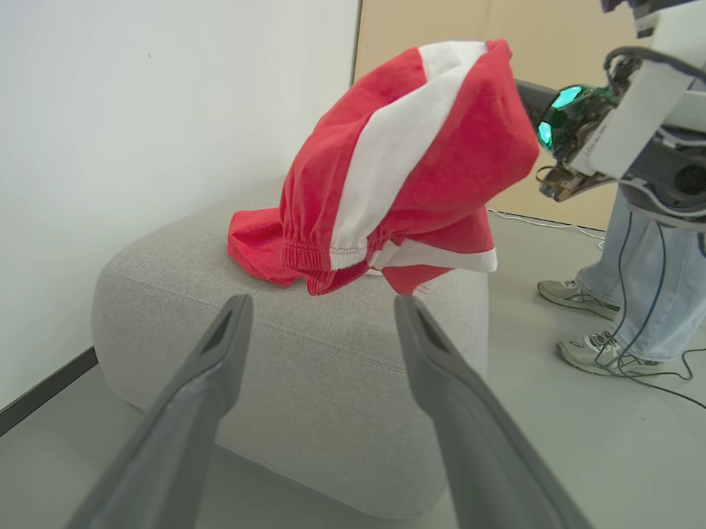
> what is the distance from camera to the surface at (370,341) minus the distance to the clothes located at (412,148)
by 22.6 cm
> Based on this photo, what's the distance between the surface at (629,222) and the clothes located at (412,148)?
Around 93.5 cm.
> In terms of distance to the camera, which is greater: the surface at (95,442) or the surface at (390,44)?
The more distant is the surface at (390,44).
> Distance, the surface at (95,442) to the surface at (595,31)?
Somewhere around 188.5 cm.
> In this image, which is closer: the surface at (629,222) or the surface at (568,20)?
the surface at (629,222)
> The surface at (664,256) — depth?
Approximately 76.3 cm.
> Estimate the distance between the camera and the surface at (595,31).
About 129.6 cm.
